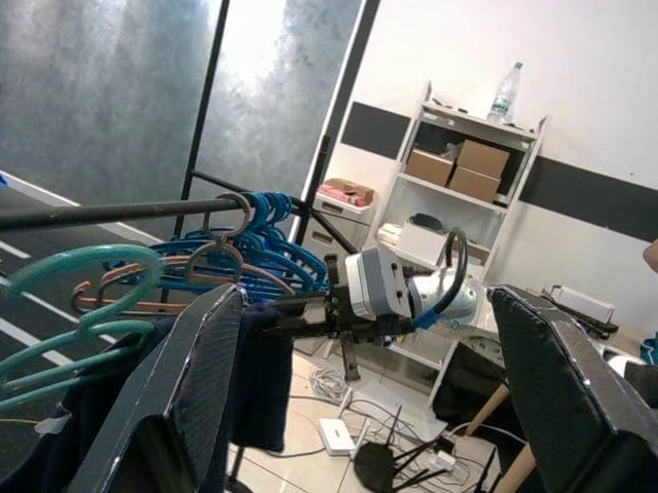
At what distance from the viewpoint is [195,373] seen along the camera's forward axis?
0.245 feet

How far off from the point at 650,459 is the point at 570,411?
0.50 inches

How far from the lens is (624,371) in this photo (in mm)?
330

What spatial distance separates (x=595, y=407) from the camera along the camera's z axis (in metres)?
0.066

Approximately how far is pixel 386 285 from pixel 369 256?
0.082 feet

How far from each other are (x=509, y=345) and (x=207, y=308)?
71 mm

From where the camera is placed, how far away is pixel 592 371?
72mm

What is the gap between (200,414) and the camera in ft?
0.246

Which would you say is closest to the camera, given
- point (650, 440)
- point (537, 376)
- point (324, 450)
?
point (650, 440)

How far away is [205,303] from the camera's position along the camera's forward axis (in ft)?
0.298

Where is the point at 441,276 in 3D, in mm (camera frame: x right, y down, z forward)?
(96, 27, 352)

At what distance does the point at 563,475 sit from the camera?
7.3 centimetres

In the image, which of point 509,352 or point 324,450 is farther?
point 324,450

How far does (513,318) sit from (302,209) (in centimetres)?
57.9

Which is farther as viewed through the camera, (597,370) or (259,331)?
(259,331)

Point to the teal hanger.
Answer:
(85,320)

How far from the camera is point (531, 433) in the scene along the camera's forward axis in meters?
0.085

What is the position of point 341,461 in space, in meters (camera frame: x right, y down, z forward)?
(0.040, 0.665, 1.257)
